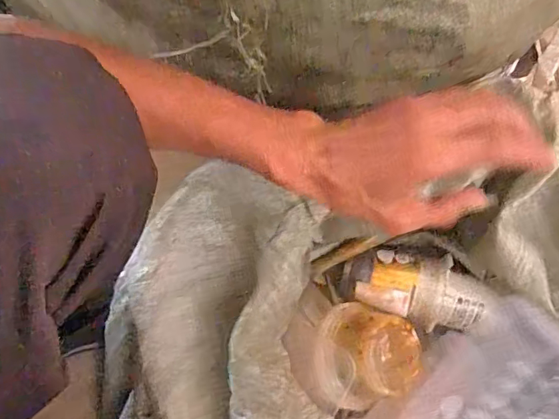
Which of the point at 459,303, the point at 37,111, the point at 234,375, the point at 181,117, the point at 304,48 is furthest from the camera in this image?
the point at 459,303

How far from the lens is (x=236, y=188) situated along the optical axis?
0.48 meters

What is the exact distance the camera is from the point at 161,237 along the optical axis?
1.512ft

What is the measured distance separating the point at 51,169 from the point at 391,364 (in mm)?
350

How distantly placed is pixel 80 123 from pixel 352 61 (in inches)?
8.81

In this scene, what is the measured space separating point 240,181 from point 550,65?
1.126 feet

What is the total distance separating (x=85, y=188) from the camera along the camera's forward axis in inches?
12.92

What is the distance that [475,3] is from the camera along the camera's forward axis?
1.193ft

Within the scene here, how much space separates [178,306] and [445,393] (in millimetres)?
282

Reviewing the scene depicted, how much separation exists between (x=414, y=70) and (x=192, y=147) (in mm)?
213

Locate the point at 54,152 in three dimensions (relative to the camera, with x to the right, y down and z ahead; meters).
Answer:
(-0.138, -0.035, 0.303)

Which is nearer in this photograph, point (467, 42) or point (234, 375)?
point (467, 42)

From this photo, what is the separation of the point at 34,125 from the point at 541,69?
1.584 feet

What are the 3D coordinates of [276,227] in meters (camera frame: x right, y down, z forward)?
(-0.003, 0.016, 0.447)

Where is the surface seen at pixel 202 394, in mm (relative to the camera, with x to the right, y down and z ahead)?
(-72, 174, 455)

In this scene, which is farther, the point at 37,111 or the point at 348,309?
the point at 348,309

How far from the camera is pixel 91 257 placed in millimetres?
359

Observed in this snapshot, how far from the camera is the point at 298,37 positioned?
37.3cm

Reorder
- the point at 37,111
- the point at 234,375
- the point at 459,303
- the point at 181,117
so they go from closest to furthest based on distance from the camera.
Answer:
the point at 37,111, the point at 181,117, the point at 234,375, the point at 459,303

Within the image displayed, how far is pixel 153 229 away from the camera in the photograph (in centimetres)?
46.1

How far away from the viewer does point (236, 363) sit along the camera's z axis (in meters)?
0.45

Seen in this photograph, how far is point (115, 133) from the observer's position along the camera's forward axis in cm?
30.6
